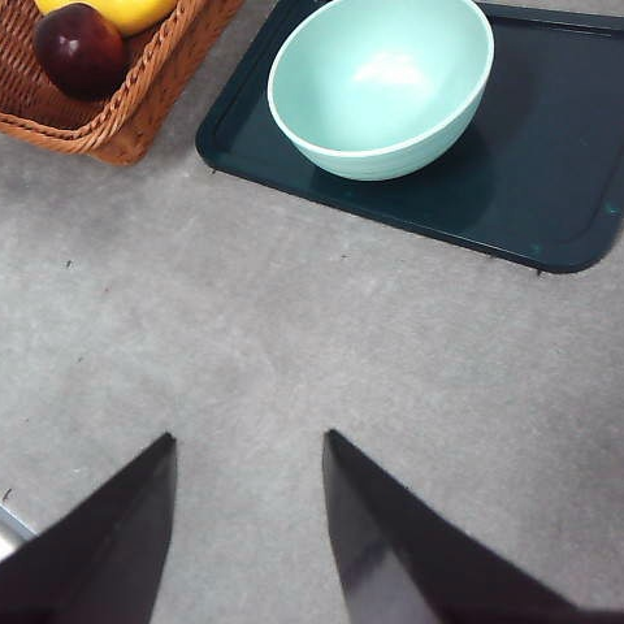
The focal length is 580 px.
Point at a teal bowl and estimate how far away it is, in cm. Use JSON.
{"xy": [382, 81], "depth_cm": 37.0}
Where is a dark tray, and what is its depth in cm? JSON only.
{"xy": [562, 195], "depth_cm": 31.1}
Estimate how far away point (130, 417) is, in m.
0.349
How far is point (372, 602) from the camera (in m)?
0.089
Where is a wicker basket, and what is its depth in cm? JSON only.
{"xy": [17, 95], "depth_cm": 48.6}
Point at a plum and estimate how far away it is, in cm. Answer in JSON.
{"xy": [82, 48], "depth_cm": 41.5}
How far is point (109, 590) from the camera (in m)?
0.082
